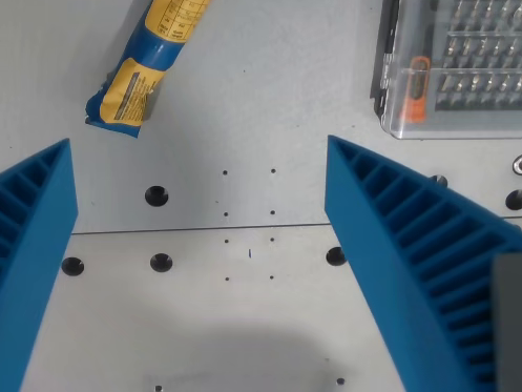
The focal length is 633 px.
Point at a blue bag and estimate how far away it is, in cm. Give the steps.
Position in the image: (169, 22)
Edge pixels: (144, 16), (187, 40)
Size in pixels = √((187 − 144)² + (40 − 16)²) = 49 px
Physical size ≈ 3.1 cm
Depth = focal length × physical size ÷ size in pixels = 633 × 3.1 ÷ 49 = 40.0 cm
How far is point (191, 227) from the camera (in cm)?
49.9
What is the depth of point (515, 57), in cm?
42.7
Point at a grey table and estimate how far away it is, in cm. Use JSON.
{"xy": [2, 24], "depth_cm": 42.5}
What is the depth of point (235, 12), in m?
0.425
